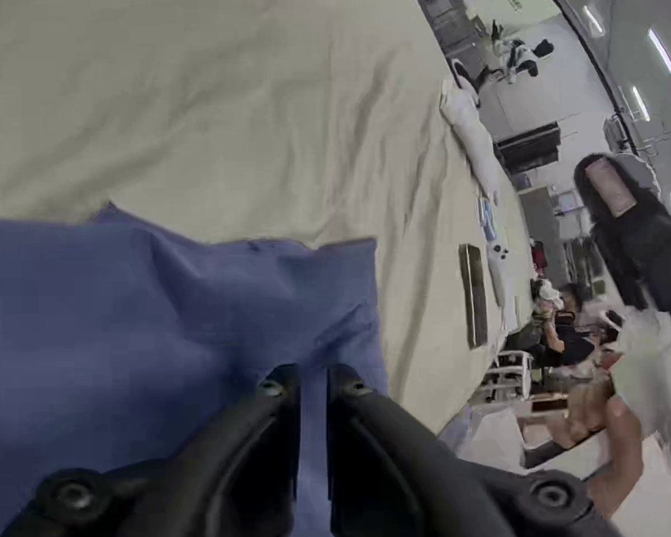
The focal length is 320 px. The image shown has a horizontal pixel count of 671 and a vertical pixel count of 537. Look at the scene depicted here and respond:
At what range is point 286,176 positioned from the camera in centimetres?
19.7

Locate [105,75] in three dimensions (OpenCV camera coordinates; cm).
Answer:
(-10.9, -8.8, 10.6)

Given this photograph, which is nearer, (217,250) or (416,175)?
(217,250)

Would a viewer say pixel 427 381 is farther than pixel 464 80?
No

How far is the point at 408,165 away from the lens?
1.146 ft

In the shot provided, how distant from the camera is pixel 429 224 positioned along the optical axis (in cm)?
36.8

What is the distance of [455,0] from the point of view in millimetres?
3298

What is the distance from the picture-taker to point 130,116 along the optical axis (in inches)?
4.65

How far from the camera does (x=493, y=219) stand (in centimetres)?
67.1

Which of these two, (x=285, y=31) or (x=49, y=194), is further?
(x=285, y=31)

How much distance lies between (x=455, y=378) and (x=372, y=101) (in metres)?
0.337

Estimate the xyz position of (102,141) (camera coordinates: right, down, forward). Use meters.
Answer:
(-0.101, -0.052, 0.107)

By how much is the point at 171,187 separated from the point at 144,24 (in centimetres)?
10.1

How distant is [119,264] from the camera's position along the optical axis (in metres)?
0.106

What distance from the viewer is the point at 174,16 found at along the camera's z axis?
135mm

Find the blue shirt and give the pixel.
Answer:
(49, 347)

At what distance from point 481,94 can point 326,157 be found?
4529 mm

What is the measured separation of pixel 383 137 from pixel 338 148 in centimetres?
8.9
